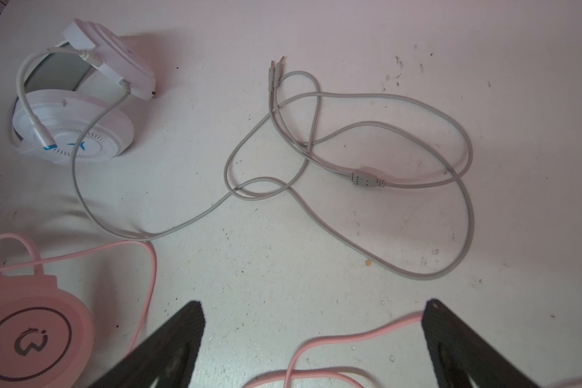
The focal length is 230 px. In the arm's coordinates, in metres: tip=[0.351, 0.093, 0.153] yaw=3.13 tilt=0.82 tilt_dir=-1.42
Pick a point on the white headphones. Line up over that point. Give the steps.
White headphones: at (62, 92)
Where the gripper would land: (336, 286)
Gap right in the picture ≈ -0.269 m
Gap up in the picture ≈ 0.180 m
Picture right, in the arm's axes = (cos(yaw), sin(yaw)) = (cos(3.13), sin(3.13)) = (-1.000, 0.012)
Picture up, in the arm's axes = (-sin(yaw), cos(yaw)) = (-0.012, -1.000)
Move = gap right * picture right + gap up * picture up = -0.269 * (-1.000, 0.012) + 0.180 * (-0.012, -1.000) = (0.267, -0.183) m
Target = tip + move = (0.351, 0.093) + (0.267, -0.183) = (0.618, -0.090) m
Length of the move = sqrt(0.267^2 + (-0.183)^2) = 0.324 m
Lined up before moving (within 0.02 m)? 0.324 >= 0.02, so no
